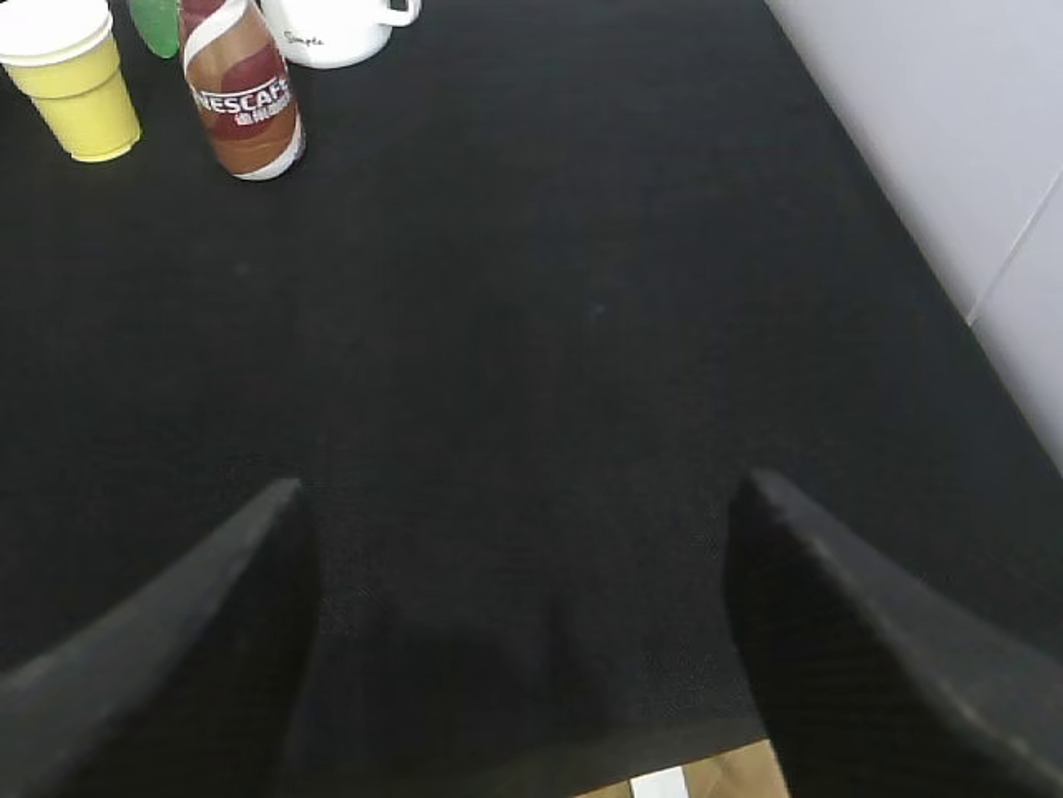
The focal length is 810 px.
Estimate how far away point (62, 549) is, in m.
0.37
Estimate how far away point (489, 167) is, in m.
0.50
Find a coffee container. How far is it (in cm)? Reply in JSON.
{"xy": [230, 57], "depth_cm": 43.5}
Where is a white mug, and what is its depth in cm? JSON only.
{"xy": [323, 34], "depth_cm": 54.4}
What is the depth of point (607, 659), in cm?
33.0
